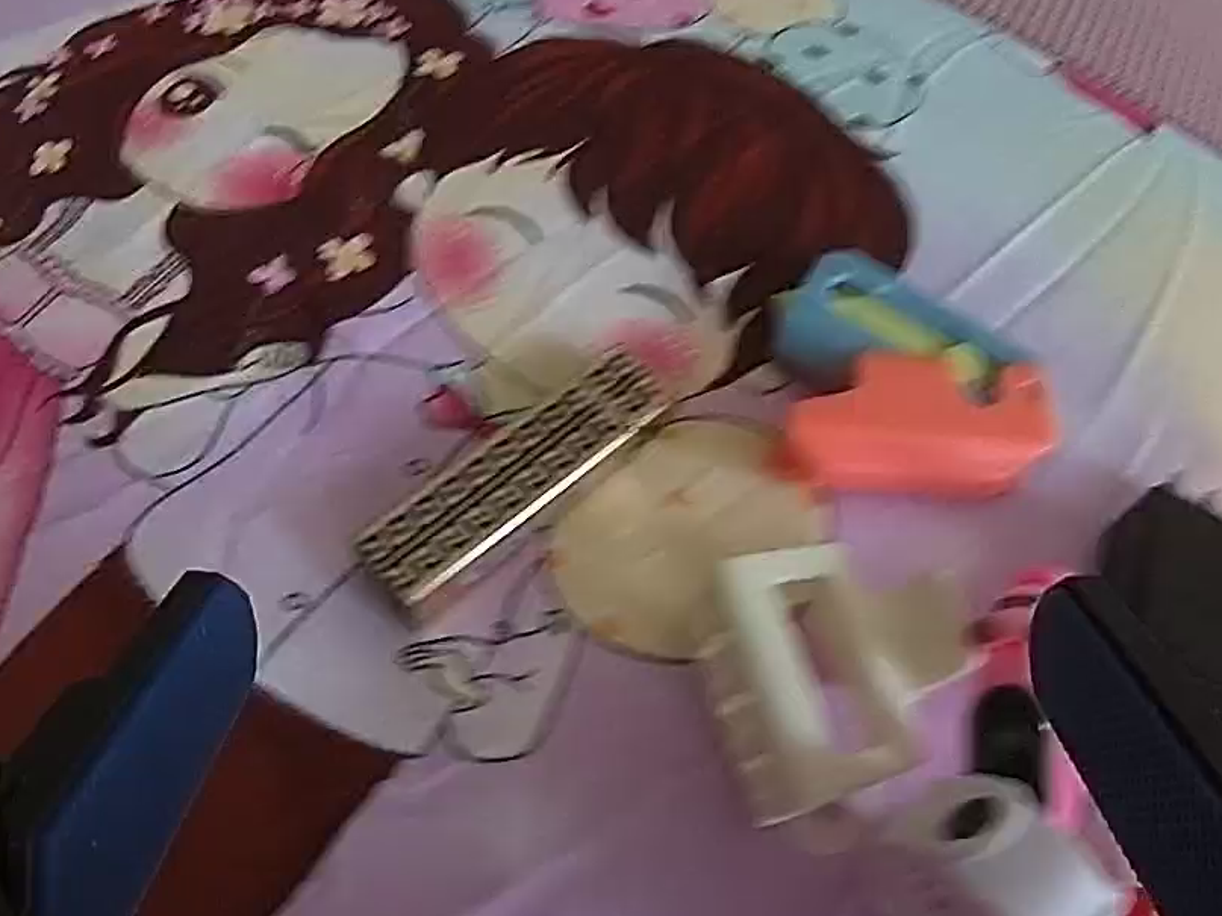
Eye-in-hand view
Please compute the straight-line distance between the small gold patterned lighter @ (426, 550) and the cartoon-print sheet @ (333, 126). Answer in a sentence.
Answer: The cartoon-print sheet @ (333, 126) lies at a distance from the small gold patterned lighter @ (426, 550) of about 13.8 cm.
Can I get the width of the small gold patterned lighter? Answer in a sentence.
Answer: The physical width of the small gold patterned lighter comes out to 2.1 cm.
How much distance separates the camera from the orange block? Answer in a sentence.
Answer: The picture puts the orange block at a depth of 20.4 cm.
